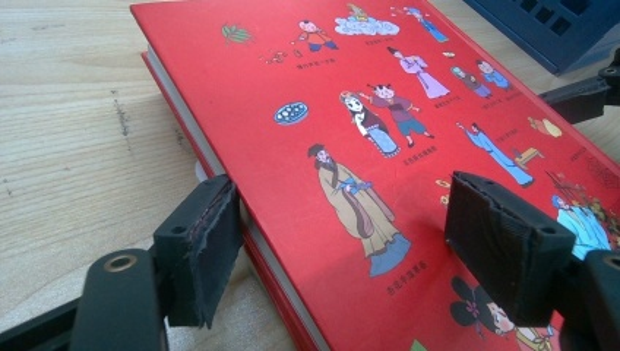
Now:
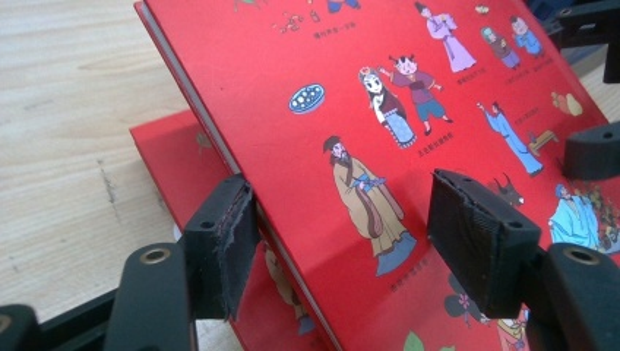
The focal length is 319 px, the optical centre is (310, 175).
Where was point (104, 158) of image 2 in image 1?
[119, 89]
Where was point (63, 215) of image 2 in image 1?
[69, 142]
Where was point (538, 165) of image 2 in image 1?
moved
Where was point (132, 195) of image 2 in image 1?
[148, 129]
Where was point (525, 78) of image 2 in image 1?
moved
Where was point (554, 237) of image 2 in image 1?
out of view
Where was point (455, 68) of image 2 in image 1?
moved
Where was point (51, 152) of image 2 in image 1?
[60, 76]
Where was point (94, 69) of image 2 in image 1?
[112, 0]
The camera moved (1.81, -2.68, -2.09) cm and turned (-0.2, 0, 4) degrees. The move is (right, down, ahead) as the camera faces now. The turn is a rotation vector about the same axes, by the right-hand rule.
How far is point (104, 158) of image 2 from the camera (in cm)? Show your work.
Same point in image 1: (119, 89)
Lens distortion: small
Corrected for the turn = (119, 89) rotated by (0.2, 0, -4) degrees = (113, 101)
Parallax in y = 101 - 158 = -57 px
Pixels from centre = 101 - 175 = -74 px
Depth = (focal length * move down - pixels from centre * move ahead) / parallax = (319 * (-2.68) - (-74) * (-2.09)) / (-57) = (-854.92 - 154.66) / (-57) = -1009.58 / (-57) = 17.7 cm
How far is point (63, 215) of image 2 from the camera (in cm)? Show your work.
Same point in image 1: (69, 142)
Lens distortion: small
Corrected for the turn = (69, 142) rotated by (0.2, 0, -4) degrees = (67, 158)
Parallax in y = 158 - 215 = -57 px
Pixels from centre = 158 - 175 = -17 px
Depth = (focal length * move down - pixels from centre * move ahead) / parallax = (319 * (-2.68) - (-17) * (-2.09)) / (-57) = (-854.92 - 35.53) / (-57) = -890.45 / (-57) = 15.6 cm
